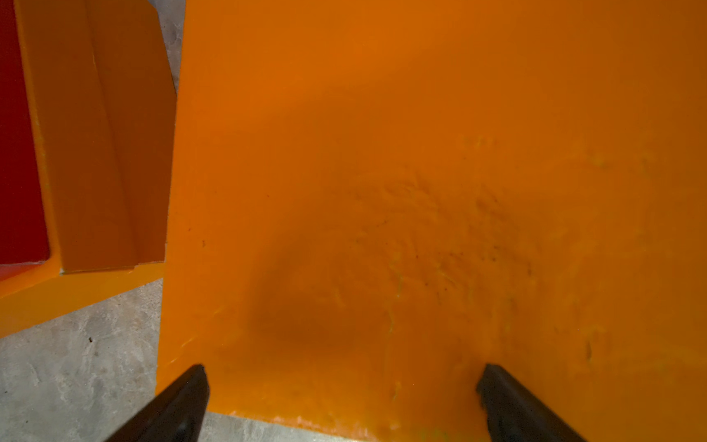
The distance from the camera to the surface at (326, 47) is 4.8 inches.
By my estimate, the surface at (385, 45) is 4.6 inches from the camera.
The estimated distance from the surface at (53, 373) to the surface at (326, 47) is 15.5 inches.
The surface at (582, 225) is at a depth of 3.9 inches.
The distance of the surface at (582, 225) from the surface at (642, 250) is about 0.8 inches.
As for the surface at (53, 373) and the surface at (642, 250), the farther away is the surface at (53, 373).
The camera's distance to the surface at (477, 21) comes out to 4.4 inches.
